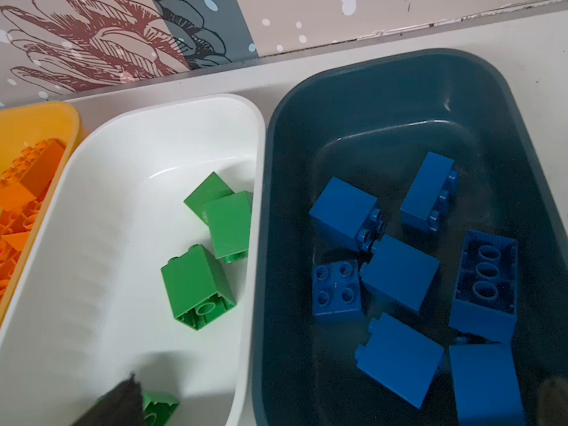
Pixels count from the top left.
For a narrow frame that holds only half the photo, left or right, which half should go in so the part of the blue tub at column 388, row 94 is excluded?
left

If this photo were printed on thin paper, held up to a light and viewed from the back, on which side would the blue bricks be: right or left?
left

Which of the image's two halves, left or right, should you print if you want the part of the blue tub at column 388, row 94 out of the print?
left

